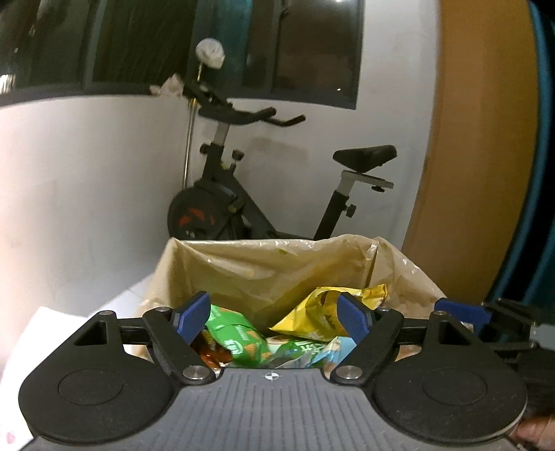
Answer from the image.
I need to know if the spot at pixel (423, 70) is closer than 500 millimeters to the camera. No
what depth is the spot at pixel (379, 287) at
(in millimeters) About 313 millimeters
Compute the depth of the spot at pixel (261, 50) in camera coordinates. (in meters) About 1.214 meters
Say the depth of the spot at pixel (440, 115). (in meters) About 0.463 meters
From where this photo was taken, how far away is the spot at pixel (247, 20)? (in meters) About 1.189 meters
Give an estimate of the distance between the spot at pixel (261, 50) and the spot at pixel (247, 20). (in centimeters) About 28.4 centimeters
